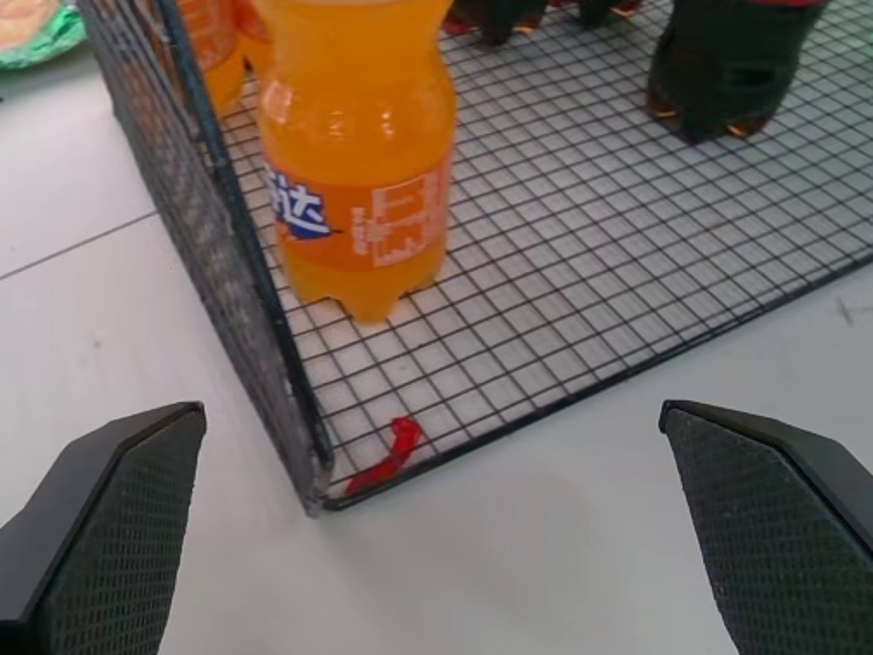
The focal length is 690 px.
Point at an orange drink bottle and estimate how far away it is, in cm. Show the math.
Position in the image: (354, 130)
Opposite edges: (260, 131), (452, 131)
Size in the image = 452 - 260 = 192 px
Physical size ≈ 5.6 cm
Distance = focal length · physical size / size in the image = 690 · 5.6 / 192 = 20.1 cm
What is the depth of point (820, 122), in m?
0.318
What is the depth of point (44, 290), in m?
0.260
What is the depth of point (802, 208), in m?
0.279
